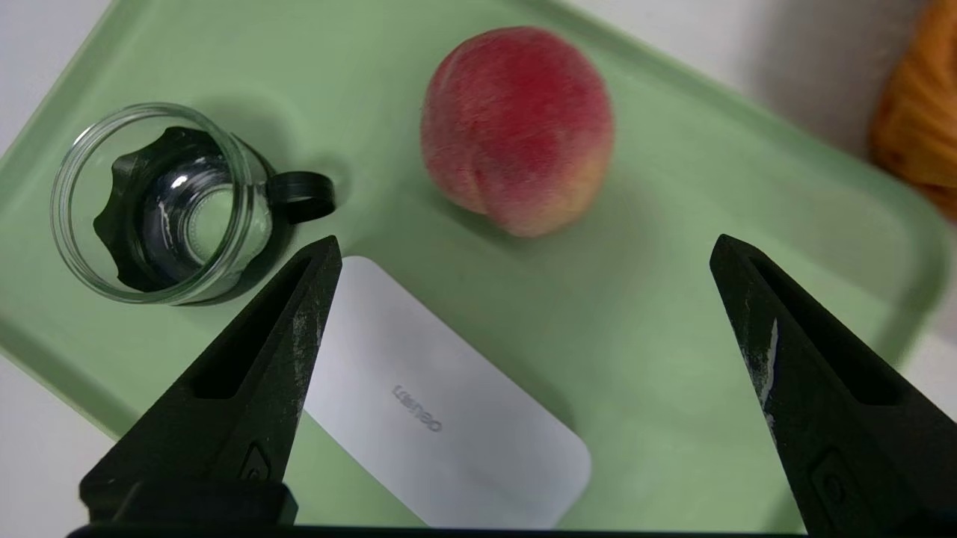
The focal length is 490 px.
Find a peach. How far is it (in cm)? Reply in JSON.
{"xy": [517, 133], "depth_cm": 15.4}
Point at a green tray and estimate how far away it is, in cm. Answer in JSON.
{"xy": [583, 305], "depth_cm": 21.1}
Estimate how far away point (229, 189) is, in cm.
22.7
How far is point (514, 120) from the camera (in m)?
0.154
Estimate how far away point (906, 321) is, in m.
0.199
